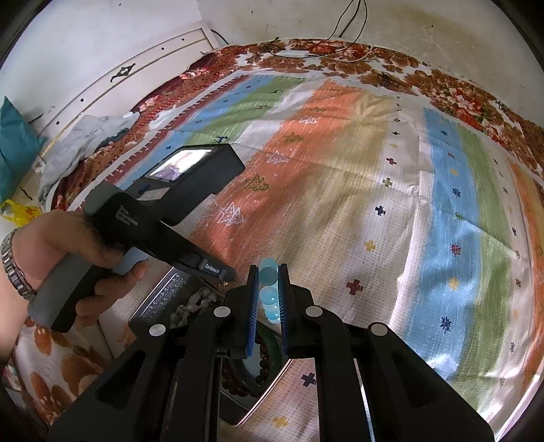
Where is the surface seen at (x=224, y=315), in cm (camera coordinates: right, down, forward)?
(-1.8, 3.6, 7.5)

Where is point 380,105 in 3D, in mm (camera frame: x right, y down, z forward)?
(285, -306, 430)

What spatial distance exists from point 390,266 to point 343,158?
0.20 m

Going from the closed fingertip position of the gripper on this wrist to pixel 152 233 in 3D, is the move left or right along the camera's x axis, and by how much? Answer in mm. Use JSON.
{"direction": "left", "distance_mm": 72}

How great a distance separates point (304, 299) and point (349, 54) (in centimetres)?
96.7

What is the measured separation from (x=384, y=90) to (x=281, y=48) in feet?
1.91

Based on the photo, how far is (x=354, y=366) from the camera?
49 mm

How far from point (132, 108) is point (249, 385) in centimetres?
101.6

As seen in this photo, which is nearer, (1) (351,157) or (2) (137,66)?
(1) (351,157)

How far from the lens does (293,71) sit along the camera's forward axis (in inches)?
24.34

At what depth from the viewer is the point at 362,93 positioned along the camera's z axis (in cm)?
47.0

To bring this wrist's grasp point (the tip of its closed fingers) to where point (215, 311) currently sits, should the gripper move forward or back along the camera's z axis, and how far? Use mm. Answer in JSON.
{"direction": "back", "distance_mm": 52}

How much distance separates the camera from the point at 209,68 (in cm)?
76.3

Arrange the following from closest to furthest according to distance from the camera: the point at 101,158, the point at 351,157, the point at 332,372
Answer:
1. the point at 332,372
2. the point at 351,157
3. the point at 101,158

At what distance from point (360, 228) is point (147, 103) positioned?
886 mm

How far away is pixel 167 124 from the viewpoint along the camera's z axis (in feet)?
1.71

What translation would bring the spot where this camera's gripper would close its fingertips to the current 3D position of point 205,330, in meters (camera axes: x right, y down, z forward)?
(-0.025, 0.003, -0.063)

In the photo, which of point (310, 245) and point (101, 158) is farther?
point (101, 158)

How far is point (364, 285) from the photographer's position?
0.721 feet

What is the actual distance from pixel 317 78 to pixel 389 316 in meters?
0.69

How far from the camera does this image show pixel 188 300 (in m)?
0.22

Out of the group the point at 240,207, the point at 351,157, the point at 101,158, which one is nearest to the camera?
the point at 240,207

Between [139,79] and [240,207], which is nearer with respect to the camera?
[240,207]

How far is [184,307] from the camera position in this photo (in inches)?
8.48

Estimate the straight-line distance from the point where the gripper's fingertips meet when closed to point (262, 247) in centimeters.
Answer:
13.7

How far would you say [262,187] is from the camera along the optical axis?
32.4 cm

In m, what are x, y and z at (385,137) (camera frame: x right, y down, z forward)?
(0.231, -0.173, 0.355)
